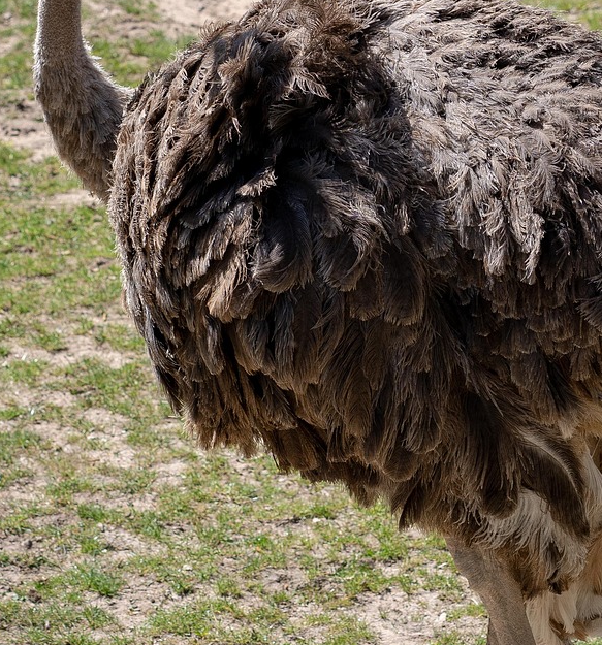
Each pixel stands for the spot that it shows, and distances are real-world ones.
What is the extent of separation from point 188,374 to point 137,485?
330 centimetres

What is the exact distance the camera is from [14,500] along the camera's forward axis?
11203 mm

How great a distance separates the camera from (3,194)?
14401 millimetres

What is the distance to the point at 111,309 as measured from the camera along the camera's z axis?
13128 mm

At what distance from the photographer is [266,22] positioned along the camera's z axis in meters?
8.49

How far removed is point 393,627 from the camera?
10270mm

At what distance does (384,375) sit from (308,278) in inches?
12.0

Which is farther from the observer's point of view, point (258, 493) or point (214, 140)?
point (258, 493)

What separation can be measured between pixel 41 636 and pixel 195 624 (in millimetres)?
517

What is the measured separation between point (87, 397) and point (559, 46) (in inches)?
164

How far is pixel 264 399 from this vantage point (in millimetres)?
7830

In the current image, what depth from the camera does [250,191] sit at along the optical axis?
757cm

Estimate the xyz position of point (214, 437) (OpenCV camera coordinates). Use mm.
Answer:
(-239, 317, 8420)

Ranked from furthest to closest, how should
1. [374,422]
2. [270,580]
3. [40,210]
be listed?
[40,210] → [270,580] → [374,422]

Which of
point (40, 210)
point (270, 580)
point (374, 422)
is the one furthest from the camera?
point (40, 210)

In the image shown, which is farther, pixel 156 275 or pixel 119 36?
pixel 119 36

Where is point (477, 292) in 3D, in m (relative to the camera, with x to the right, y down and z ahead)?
(0.43, -0.07, 7.42)

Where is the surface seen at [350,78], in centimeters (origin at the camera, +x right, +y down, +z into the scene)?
(13, -65, 805)

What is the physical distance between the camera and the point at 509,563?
7.96 m

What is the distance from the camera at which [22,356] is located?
12.6 m

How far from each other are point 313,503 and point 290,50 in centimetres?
360

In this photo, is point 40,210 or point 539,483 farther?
point 40,210

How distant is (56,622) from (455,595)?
1408mm
